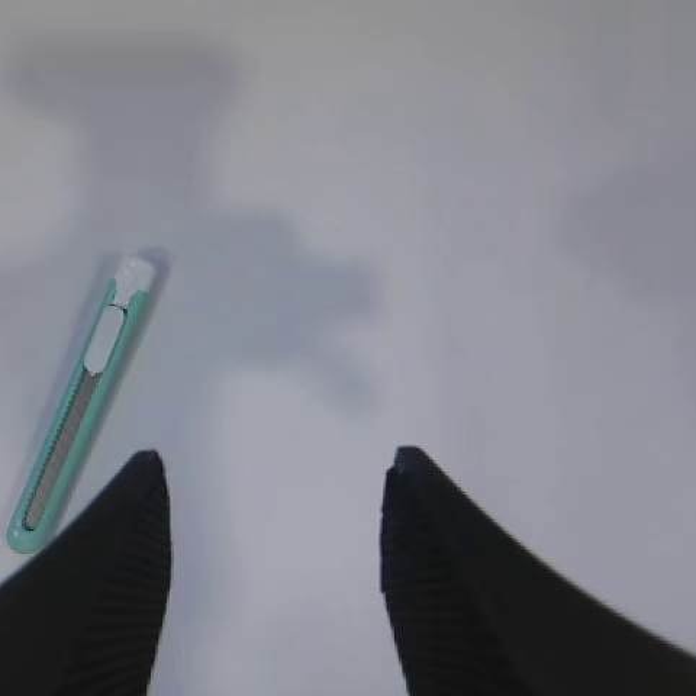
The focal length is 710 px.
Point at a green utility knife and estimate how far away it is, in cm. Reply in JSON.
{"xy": [84, 399], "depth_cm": 29.2}
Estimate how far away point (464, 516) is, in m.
0.093
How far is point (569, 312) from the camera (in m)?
0.303
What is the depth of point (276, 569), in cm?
29.5
